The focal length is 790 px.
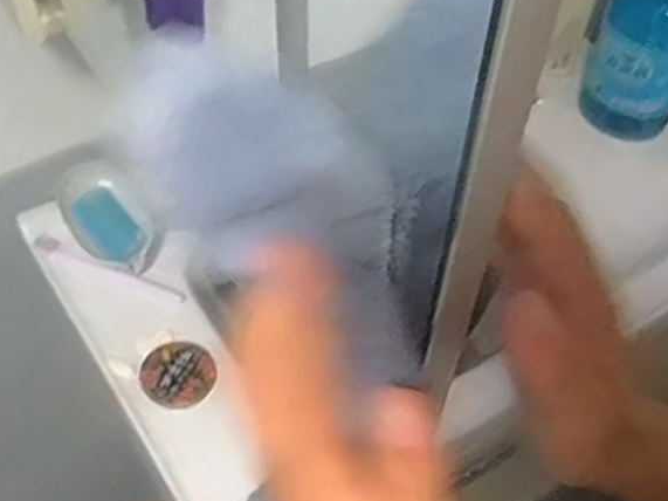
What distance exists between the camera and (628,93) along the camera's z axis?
3.155 feet

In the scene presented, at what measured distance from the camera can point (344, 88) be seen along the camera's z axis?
0.250 m

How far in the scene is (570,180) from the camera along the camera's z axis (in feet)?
3.433

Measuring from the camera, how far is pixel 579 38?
104.6 cm

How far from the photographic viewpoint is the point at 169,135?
0.696 feet

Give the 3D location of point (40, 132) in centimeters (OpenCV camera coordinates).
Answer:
(-30.6, -11.8, 82.1)

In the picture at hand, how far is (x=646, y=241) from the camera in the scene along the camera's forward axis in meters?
1.018

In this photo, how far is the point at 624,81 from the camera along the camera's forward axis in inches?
37.69

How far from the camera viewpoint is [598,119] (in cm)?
100.5

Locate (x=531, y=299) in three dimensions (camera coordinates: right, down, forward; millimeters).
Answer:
(60, 16, 248)

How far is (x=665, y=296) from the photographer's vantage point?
3.366 ft
